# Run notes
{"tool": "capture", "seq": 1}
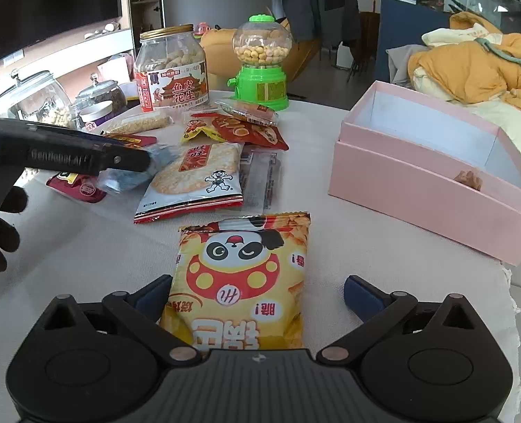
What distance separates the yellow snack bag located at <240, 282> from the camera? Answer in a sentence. The yellow snack bag located at <240, 282> appears at a camera distance of 0.124 m.
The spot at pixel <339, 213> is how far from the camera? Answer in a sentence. The distance between the lens and the spot at pixel <339, 213> is 0.201 m.
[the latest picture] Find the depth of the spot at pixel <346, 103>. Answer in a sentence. The distance from the camera to the spot at pixel <346, 103> is 1.967 m.
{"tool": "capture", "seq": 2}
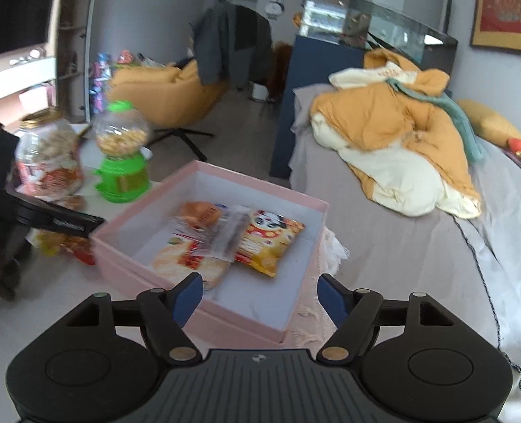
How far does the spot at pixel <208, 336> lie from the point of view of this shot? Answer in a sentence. The camera is separated from the spot at pixel <208, 336> by 0.203 m.
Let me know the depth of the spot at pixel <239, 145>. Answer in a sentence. The camera sees the spot at pixel <239, 145> at a depth of 2.042 m.
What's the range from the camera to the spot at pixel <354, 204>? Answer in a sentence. From the viewpoint of this photo, the spot at pixel <354, 204> is 0.619 m away.
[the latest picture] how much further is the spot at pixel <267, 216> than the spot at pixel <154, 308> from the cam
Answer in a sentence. Behind the spot at pixel <154, 308>, at a greater camera distance, sits the spot at pixel <267, 216>, by 0.261 m.
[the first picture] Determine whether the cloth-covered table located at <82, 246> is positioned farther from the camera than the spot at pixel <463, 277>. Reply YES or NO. YES
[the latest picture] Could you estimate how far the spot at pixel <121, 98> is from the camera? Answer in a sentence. Measured from the camera, the spot at pixel <121, 98> is 1.343 m away.
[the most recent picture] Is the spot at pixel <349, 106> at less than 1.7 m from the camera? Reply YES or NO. YES
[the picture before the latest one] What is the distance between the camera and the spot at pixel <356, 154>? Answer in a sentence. The photo places the spot at pixel <356, 154> at a depth of 0.186 m.
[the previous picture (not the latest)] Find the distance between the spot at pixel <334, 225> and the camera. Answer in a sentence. Looking through the camera, the spot at pixel <334, 225> is about 0.190 m away.
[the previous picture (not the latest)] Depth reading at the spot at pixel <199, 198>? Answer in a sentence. The z-distance from the camera to the spot at pixel <199, 198> is 0.183 m.
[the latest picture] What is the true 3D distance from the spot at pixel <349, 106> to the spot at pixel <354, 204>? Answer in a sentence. Between the spot at pixel <349, 106> and the spot at pixel <354, 204>, the distance is 0.418 m.
